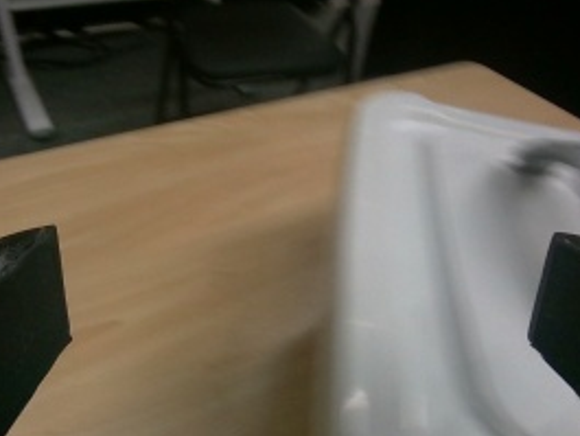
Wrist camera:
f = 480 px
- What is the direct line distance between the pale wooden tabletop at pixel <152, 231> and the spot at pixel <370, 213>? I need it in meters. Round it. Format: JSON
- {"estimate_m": 0.21}
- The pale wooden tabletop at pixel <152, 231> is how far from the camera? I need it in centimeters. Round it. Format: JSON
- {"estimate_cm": 35}
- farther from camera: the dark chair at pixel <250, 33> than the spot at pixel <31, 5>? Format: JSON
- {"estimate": false}
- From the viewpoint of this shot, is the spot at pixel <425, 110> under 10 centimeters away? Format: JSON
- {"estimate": false}
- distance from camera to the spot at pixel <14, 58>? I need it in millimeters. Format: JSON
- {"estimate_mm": 1547}
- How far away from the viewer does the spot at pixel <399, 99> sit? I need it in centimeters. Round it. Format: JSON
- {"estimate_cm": 26}
